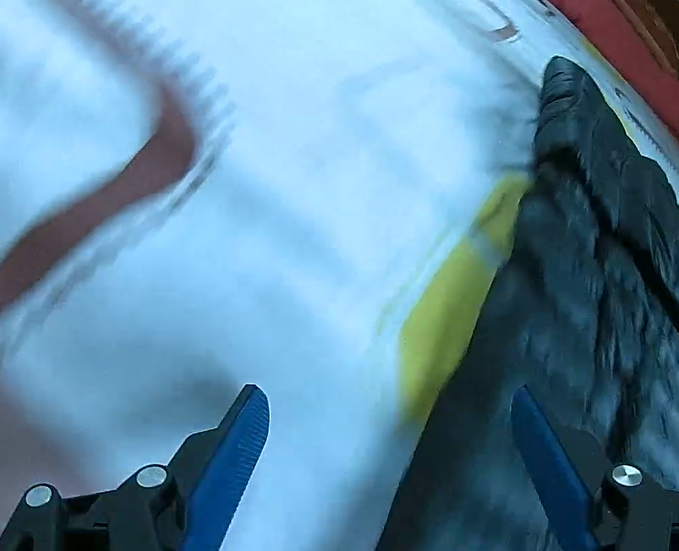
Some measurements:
how far apart the black quilted jacket at 632,288 and the point at 632,35
(Unit: m) -> The distance is about 1.184 meters.
How far does the camera sit from the black quilted jacket at 632,288, in m? -> The camera is 0.238 meters from the black quilted jacket at 632,288.
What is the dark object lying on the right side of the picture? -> A black puffy jacket
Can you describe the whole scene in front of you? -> A pale, bluish-white sheet with brownish and yellow patterns fills most of the view. A dark, puffy, jacket-like item lies along the right side, and something red is visible in the top right corner. My two blue-padded gripper fingers reach in from the bottom.
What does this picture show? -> It shows my two gripper fingers over a pale patterned sheet, with a dark, puffy garment lying on the right.
How far are the surface at 299,320 and the bed sheet at 289,117 from each other, in m? -> The distance is about 0.106 meters.
For this image, is the surface at 325,190 less than 0.1 meters away from the camera? -> No
